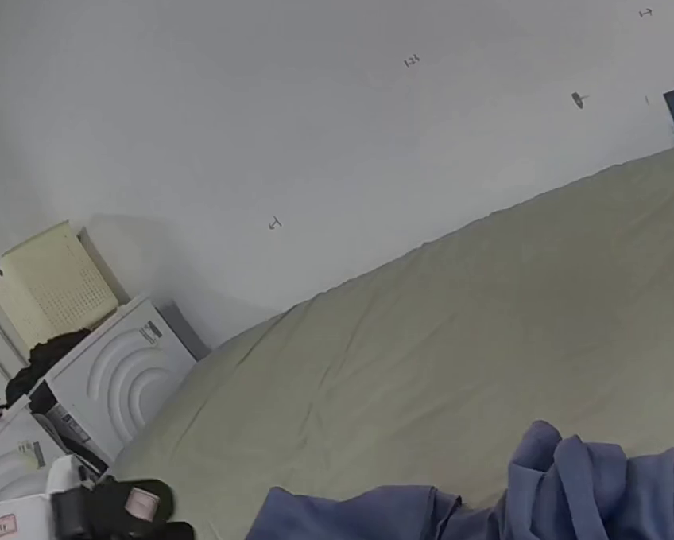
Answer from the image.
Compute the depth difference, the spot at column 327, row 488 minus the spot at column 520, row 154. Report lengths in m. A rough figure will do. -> approximately -0.7 m
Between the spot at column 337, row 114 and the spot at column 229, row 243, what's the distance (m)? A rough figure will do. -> approximately 0.6 m
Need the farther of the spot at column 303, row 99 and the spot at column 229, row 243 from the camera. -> the spot at column 229, row 243
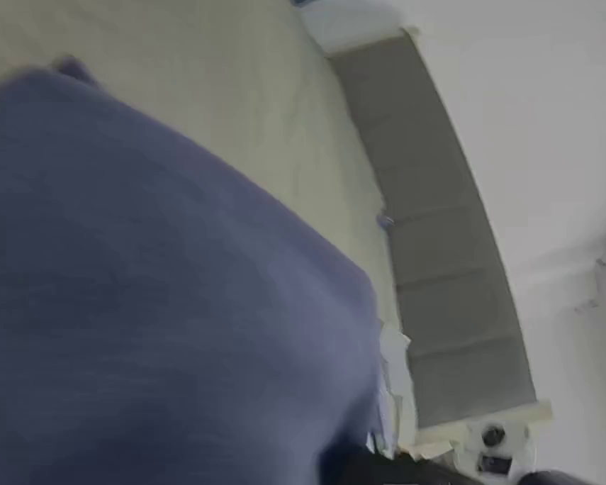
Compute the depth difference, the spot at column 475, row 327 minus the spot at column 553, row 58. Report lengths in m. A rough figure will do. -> approximately -0.5 m
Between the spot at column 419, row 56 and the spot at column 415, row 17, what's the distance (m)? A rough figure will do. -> approximately 0.2 m
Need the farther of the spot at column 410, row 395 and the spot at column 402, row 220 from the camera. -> the spot at column 402, row 220
